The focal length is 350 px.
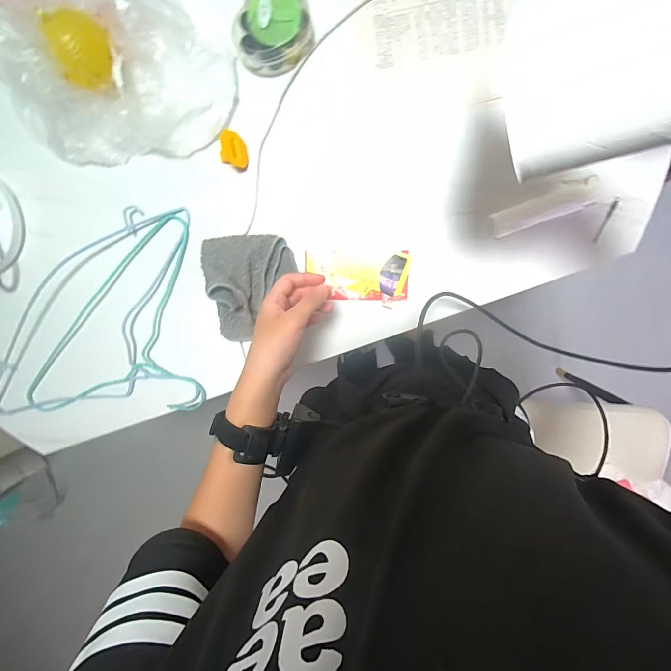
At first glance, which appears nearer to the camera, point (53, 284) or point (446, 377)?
point (446, 377)

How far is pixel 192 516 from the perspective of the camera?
0.31 metres

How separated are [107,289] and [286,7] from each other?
436 mm

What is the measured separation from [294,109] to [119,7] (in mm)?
235

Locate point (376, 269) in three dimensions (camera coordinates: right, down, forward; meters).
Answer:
(0.054, -0.088, 0.464)

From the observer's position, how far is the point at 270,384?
12.74 inches

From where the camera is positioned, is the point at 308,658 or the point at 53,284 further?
the point at 53,284

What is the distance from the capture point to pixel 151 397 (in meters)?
0.68

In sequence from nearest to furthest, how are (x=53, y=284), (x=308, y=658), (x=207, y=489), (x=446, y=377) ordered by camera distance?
(x=308, y=658) < (x=207, y=489) < (x=446, y=377) < (x=53, y=284)

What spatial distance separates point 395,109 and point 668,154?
1.102 feet

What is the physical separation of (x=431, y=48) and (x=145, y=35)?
360mm

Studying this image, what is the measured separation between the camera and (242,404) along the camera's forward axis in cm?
31.9

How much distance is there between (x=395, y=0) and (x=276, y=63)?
6.58 inches

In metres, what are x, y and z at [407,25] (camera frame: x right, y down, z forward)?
(0.090, -0.389, 0.439)

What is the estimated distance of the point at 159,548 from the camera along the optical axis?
288 millimetres

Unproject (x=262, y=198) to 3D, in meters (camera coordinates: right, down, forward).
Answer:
(-0.100, -0.187, 0.478)

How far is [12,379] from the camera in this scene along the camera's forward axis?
0.56 metres

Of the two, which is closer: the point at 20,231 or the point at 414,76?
the point at 414,76

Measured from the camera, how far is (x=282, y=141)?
0.46 m

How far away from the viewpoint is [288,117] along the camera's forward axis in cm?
45.4

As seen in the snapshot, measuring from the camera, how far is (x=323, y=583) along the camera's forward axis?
0.511 ft

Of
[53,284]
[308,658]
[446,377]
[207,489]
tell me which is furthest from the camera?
[53,284]

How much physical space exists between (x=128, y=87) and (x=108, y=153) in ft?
0.29
